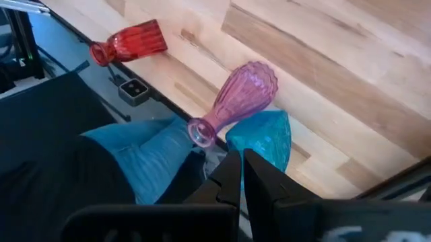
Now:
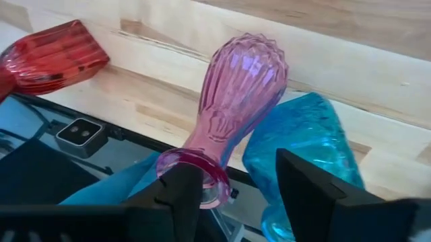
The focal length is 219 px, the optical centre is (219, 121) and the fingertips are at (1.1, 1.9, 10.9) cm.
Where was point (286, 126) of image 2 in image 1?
[259, 124]
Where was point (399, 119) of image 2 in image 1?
[330, 143]
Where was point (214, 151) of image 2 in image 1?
[215, 124]
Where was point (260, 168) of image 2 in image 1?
[235, 143]
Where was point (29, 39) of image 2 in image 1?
[128, 29]
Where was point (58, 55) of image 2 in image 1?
[139, 42]
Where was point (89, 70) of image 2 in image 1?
[153, 53]
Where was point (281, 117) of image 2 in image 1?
[259, 119]
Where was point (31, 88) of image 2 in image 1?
[120, 58]
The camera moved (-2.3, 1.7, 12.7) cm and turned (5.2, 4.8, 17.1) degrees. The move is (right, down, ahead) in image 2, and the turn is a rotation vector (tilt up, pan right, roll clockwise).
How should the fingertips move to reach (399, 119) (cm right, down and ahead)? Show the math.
Same point in image 1: (330, 143)
Lens distortion: small
Corrected for the turn = (330, 143) rotated by (-5.2, -4.8, -17.1) degrees = (313, 132)
Disparity in x = 313 - 399 = -86 px
Pixels from centre = 313 - 219 = 94 px
Depth = (focal length * move right - pixels from centre * move ahead) / disparity = (219 * (-2.3) - 94 * 12.7) / (-86) = (-503.7 - 1193.8) / (-86) = -1697.5 / (-86) = 19.7 cm
Right of the camera ≈ 16.4 cm
Down from the camera ≈ -0.1 cm
Offset = (right, down, depth) - fingertips = (16.4, -0.1, 19.7) - (1.1, 1.9, 10.9) = (15.3, -2.0, 8.8) cm
Would closing now pinch that exact spot? no
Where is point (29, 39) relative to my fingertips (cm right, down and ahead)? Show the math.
Same point in image 1: (128, 29)
Lens distortion: small
Corrected for the turn = (128, 29) rotated by (-5.2, -4.8, -17.1) degrees = (88, 81)
Disparity in x = 88 - 29 = 59 px
Pixels from centre = 88 - 219 = -131 px
Depth = (focal length * move right - pixels from centre * move ahead) / disparity = (219 * (-2.3) - (-131) * 12.7) / 59 = (-503.7 - (-1663.7)) / 59 = 1160 / 59 = 19.7 cm
Right of the camera ≈ -17.3 cm
Down from the camera ≈ -7.4 cm
Offset = (right, down, depth) - fingertips = (-17.3, -7.4, 19.7) - (1.1, 1.9, 10.9) = (-18.4, -9.3, 8.8) cm
Would closing now pinch that exact spot? no
